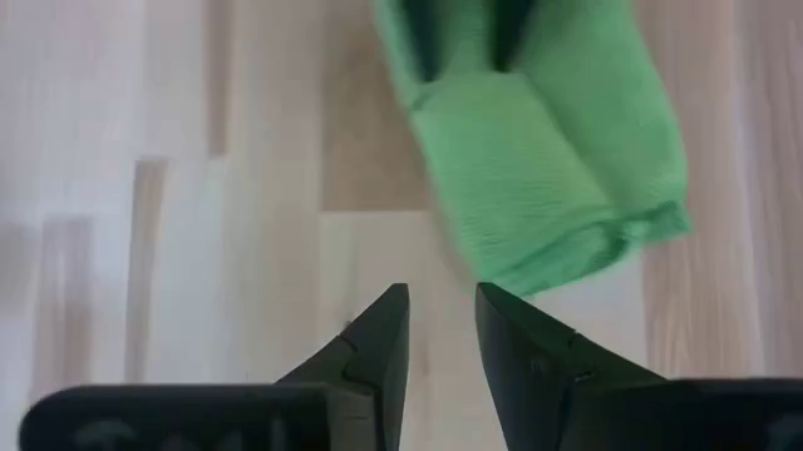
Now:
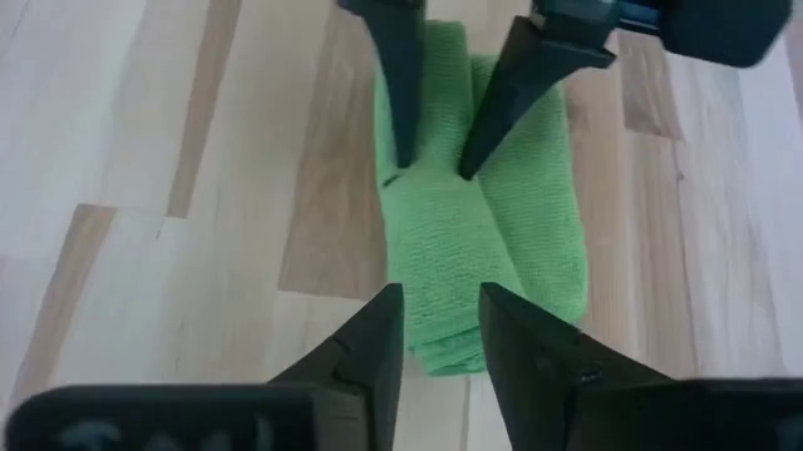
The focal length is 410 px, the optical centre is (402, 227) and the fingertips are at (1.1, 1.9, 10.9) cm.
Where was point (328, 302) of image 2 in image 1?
[373, 217]
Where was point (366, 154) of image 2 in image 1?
[386, 71]
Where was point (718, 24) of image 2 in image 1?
out of view
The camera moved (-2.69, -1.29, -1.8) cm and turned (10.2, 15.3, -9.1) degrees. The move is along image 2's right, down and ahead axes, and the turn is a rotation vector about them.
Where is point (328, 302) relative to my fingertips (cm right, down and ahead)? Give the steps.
Same point in image 1: (373, 217)
Lens distortion: small
With the camera's turn undone = (373, 217) rotated by (-10.2, -15.3, 9.1) degrees = (253, 278)
Shift in x = 253 - 328 = -75 px
Pixels from centre = 253 - 402 = -149 px
Depth = (focal length * move right - pixels from centre * move ahead) / shift = (410 * (-2.69) - (-149) * (-1.8)) / (-75) = (-1102.9 - 268.2) / (-75) = -1371.1 / (-75) = 18.3 cm
Right of the camera = (x - centre x) * depth / focal length = (328 - 402) * 18.3 / 410 = -3.3 cm
Down from the camera = (y - centre y) * depth / focal length = (302 - 227) * 18.3 / 410 = 3.3 cm
From the fingertips = (right, down, depth) - fingertips = (-3.3, 3.3, 18.3) - (1.1, 1.9, 10.9) = (-4.4, 1.4, 7.4) cm
Between the fingers? no
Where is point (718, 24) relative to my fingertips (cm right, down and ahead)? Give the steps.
Same point in image 1: out of view, so can't triangulate
Depth ≈ 13.9 cm
Right of the camera ≈ 10.9 cm
Down from the camera ≈ -7.0 cm
From the fingertips = (right, down, depth) - fingertips = (10.9, -7.0, 13.9) - (1.1, 1.9, 10.9) = (9.8, -8.9, 3.0) cm
Between the fingers? no
